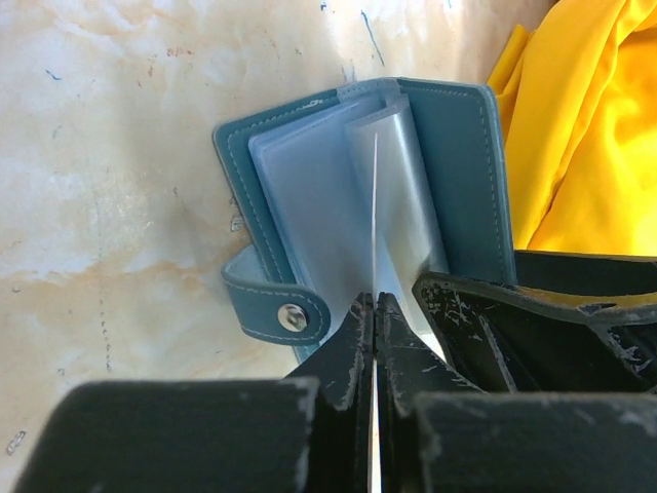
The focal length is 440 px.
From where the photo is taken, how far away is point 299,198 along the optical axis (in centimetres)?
15.7

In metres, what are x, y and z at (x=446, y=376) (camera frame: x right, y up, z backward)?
(0.022, -0.025, -0.082)

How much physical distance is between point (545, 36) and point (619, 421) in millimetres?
262

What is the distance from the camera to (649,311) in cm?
9.7

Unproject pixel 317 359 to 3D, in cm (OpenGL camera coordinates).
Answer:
(-0.2, -2.4, -9.3)

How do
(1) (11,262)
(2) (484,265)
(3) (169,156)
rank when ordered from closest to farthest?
1. (1) (11,262)
2. (3) (169,156)
3. (2) (484,265)

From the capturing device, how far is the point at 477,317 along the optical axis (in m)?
0.144

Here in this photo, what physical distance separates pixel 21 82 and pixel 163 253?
56mm

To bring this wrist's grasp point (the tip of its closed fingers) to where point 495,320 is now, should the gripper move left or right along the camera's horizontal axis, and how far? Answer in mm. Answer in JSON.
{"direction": "right", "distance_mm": 38}

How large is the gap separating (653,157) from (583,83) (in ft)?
0.208

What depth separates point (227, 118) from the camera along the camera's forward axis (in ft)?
0.504

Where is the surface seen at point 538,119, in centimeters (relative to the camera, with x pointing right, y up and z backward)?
(11.1, 6.7, -22.3)

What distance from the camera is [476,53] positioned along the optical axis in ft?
0.821

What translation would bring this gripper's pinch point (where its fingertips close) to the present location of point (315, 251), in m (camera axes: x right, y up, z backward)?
(-0.020, 0.018, -0.013)

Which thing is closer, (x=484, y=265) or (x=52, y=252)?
(x=52, y=252)

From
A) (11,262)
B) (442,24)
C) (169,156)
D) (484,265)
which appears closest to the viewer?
(11,262)

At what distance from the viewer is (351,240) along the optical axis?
168 millimetres

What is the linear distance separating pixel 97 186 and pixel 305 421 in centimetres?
11.8

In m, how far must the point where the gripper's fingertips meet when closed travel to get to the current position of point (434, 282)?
0.026

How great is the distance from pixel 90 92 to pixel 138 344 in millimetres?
73

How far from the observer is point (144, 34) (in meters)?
0.134

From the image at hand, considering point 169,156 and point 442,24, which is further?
point 442,24

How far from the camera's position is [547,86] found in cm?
22.1

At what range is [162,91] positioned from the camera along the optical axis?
0.139 meters

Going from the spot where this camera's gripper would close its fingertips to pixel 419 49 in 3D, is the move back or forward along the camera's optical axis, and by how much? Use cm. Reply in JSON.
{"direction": "forward", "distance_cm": 6.8}

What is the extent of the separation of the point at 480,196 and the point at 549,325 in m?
0.052

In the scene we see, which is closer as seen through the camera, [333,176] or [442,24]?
[333,176]
